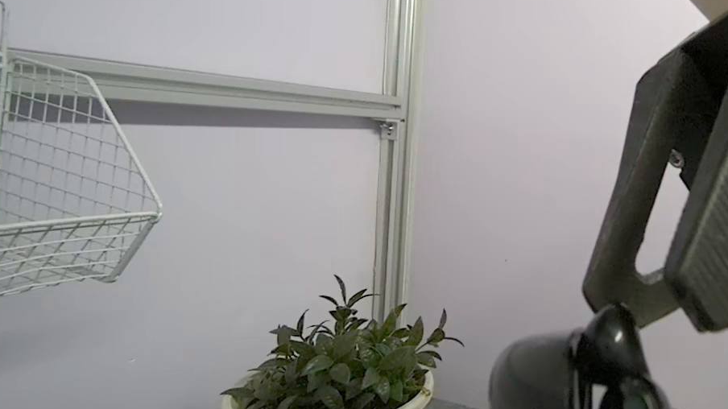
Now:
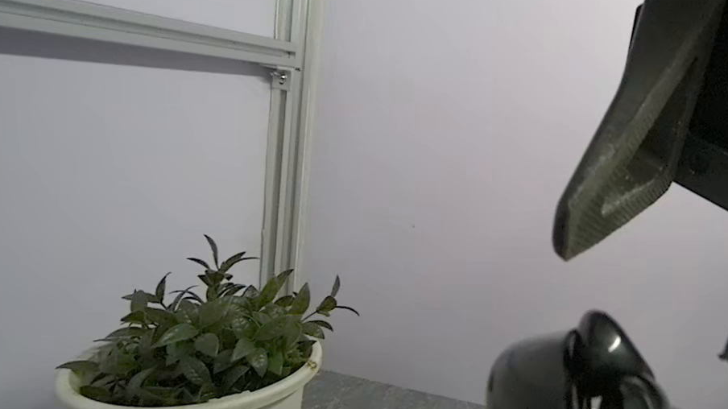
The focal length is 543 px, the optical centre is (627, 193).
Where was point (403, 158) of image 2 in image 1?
[494, 196]
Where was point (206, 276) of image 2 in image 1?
[336, 312]
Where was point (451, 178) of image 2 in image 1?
[539, 213]
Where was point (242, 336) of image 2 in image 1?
[369, 366]
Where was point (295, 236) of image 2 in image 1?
[402, 273]
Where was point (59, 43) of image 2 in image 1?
[218, 114]
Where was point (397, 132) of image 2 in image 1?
[489, 172]
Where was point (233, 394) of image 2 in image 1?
out of view
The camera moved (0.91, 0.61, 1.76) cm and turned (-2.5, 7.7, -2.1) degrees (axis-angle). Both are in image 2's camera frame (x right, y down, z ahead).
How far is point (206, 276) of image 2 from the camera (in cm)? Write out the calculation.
Same point in image 1: (336, 312)
Lens distortion: small, but non-square pixels can throw off triangulation
Depth ~ 43.5 cm
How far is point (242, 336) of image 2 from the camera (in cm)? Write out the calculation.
Same point in image 1: (369, 366)
Lens distortion: small, but non-square pixels can throw off triangulation
Depth ~ 40.3 cm
